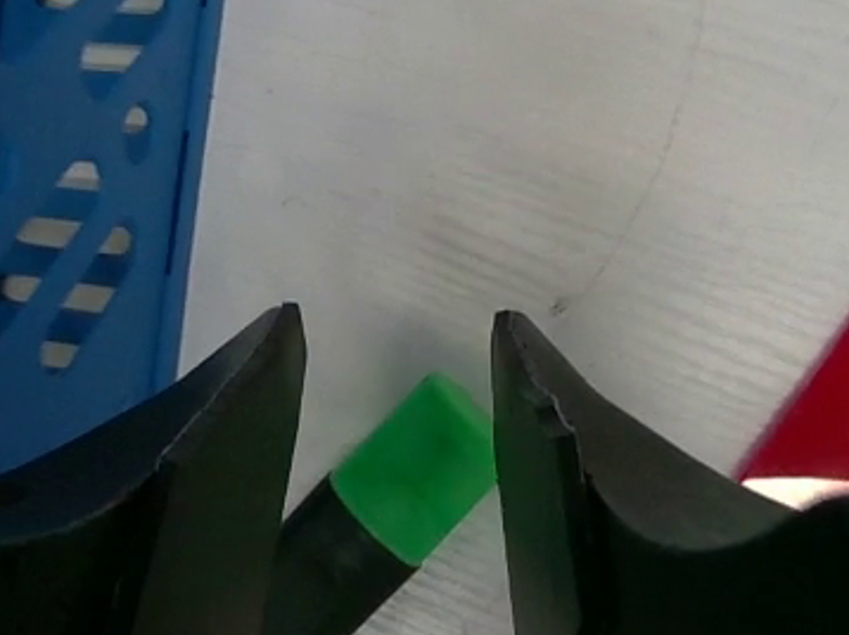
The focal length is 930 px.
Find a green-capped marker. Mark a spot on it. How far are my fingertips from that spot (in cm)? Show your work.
Where the fingertips would meet: at (395, 333), depth ≈ 14.9 cm
Green-capped marker: at (399, 494), depth ≈ 19.1 cm
Forward = object depth − fingertip depth = 19.1 − 14.9 = 4.2 cm
Right of the fingertips ≈ -0.1 cm
Down from the fingertips ≈ 3.8 cm
Straight-line distance = √(forward² + right² + down²) = √(4.2² + (-0.1)² + 3.8²) = 5.7 cm
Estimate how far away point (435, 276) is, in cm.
20.9
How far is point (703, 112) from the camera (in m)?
0.20
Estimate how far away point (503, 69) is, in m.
0.21
